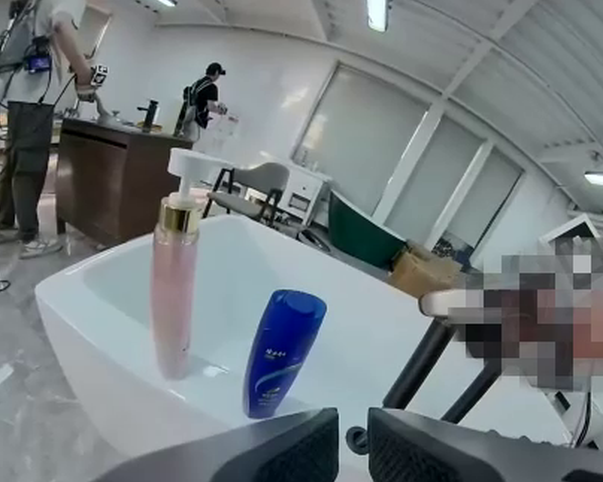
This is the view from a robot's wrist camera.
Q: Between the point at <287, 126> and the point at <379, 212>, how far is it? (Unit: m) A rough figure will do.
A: approximately 2.1 metres
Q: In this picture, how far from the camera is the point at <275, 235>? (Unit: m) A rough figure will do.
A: approximately 1.0 metres
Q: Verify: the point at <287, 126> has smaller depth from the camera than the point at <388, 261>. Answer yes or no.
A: no
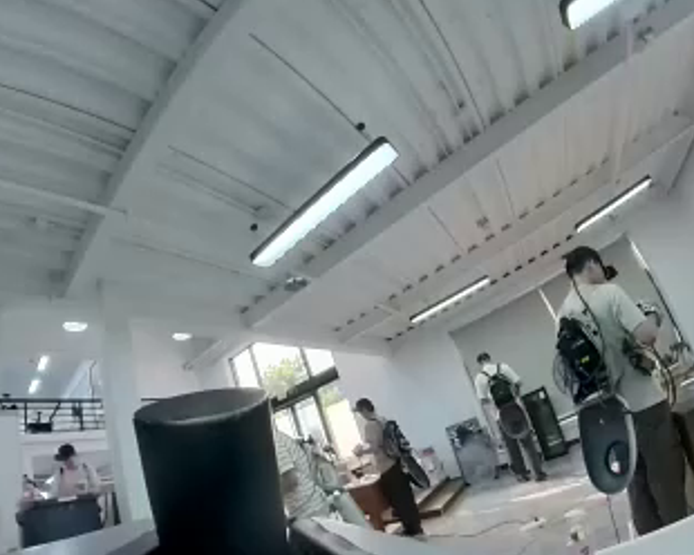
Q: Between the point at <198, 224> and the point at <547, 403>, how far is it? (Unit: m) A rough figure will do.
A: approximately 5.7 metres
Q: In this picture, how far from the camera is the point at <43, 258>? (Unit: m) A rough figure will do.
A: approximately 1.9 metres
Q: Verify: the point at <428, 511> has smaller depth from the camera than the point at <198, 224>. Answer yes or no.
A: no
